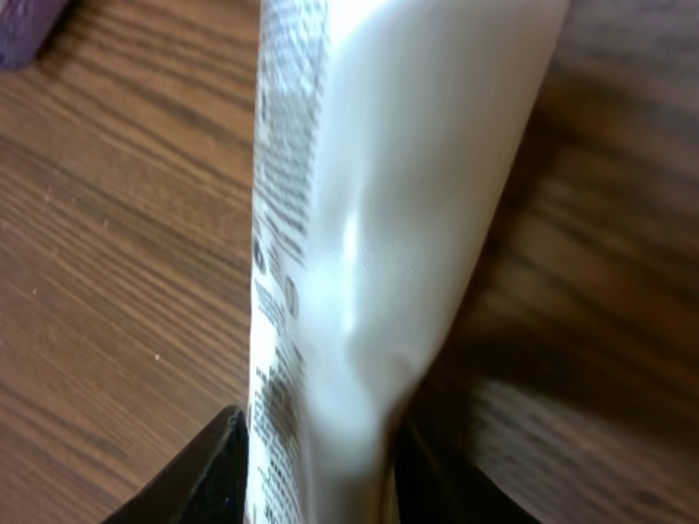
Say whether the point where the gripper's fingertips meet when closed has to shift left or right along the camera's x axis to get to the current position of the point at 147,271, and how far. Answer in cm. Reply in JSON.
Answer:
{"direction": "left", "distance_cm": 5.6}

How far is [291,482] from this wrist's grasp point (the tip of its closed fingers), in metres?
0.020

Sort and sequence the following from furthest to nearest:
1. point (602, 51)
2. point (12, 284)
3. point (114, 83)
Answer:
1. point (12, 284)
2. point (114, 83)
3. point (602, 51)

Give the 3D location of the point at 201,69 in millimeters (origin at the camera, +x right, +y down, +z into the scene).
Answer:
(-38, -50, 120)

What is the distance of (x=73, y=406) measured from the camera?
174 mm

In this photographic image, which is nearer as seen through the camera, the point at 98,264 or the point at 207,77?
the point at 207,77

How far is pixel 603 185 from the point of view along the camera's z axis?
9.3 centimetres

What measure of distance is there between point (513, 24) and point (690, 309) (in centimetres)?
6.3

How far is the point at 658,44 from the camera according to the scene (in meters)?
0.085

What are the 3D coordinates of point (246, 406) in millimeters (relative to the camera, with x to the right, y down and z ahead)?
(-31, 43, 140)

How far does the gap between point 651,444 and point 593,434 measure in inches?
0.41

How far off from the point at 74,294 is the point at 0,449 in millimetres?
106

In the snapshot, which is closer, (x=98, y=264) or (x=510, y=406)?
(x=510, y=406)

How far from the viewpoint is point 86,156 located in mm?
142

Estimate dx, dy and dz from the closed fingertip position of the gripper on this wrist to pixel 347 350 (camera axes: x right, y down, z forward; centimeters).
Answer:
(0.6, -1.6, 0.4)

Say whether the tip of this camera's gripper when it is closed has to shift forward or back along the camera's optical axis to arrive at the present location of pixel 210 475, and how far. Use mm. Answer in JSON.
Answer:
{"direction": "back", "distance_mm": 27}

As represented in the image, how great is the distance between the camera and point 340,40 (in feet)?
0.289

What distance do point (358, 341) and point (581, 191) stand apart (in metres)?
0.053

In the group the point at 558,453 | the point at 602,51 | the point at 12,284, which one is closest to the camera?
the point at 602,51

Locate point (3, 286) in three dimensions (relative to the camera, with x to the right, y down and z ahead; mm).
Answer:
(-135, 9, 174)

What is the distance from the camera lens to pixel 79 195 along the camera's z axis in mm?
147

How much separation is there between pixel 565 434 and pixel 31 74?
0.182 meters

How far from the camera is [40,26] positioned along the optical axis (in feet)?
0.399

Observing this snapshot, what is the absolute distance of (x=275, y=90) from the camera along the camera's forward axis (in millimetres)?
104

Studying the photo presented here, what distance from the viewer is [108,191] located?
14.2 cm

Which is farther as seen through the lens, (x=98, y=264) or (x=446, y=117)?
(x=98, y=264)
